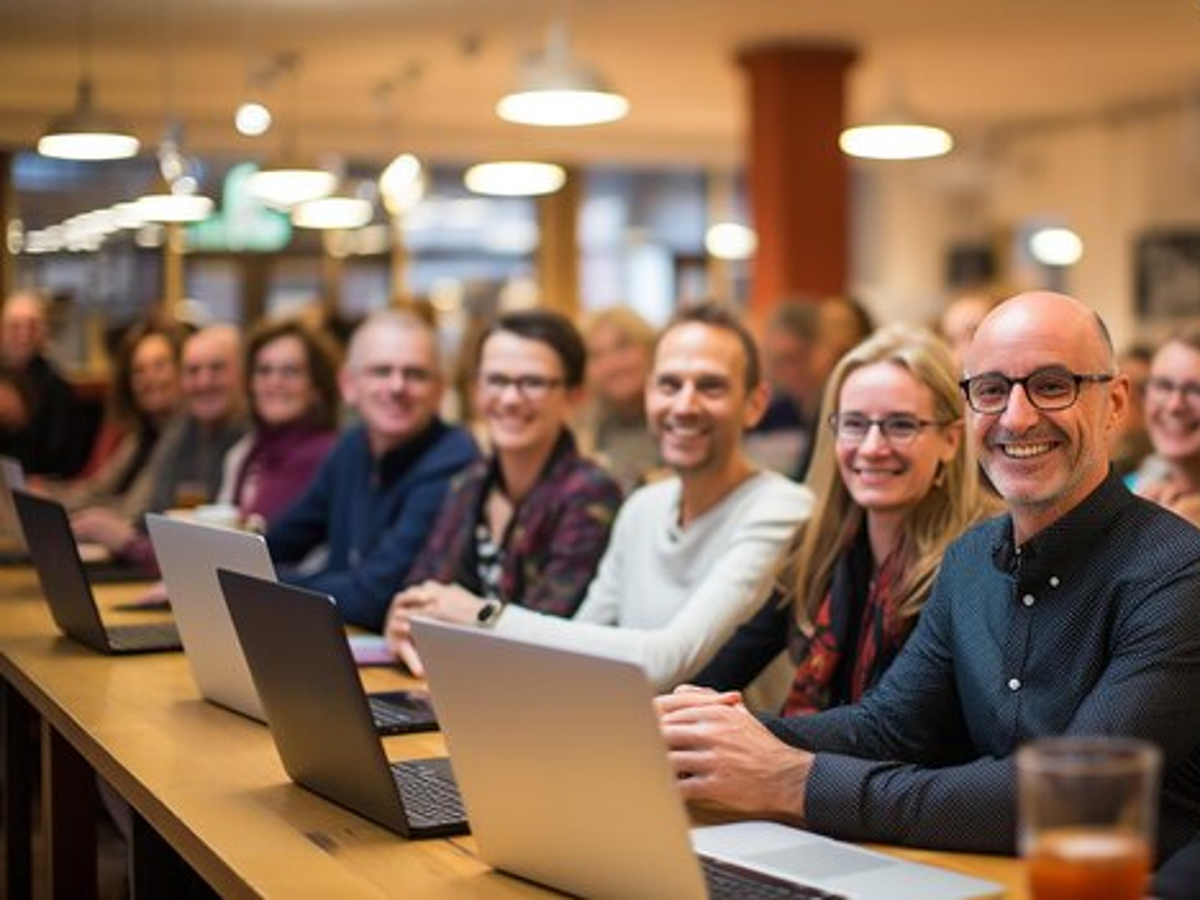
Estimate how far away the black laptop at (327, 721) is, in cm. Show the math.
Edges: (223, 570), (420, 839)
Actual size: about 38.6 cm
Size in pixels = sqrt((420 - 223)^2 + (839 - 570)^2) = 333 px
Focal length: about 1920 px
Depth = focal length * actual size / size in pixels = 1920 * 38.6 / 333 = 222.6 cm
